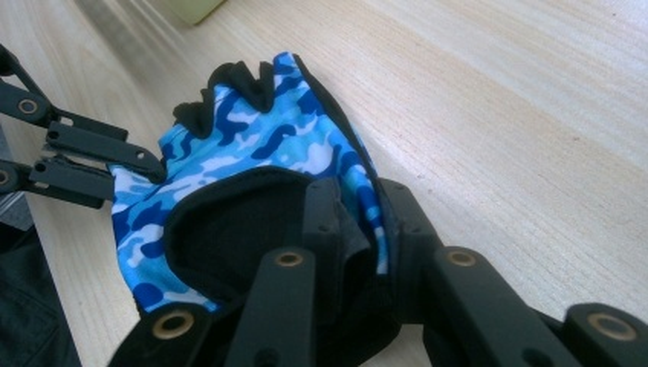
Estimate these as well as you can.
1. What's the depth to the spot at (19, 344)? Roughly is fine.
24 centimetres
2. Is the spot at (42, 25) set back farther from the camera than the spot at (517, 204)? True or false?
true
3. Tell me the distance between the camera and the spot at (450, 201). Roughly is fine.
11 centimetres
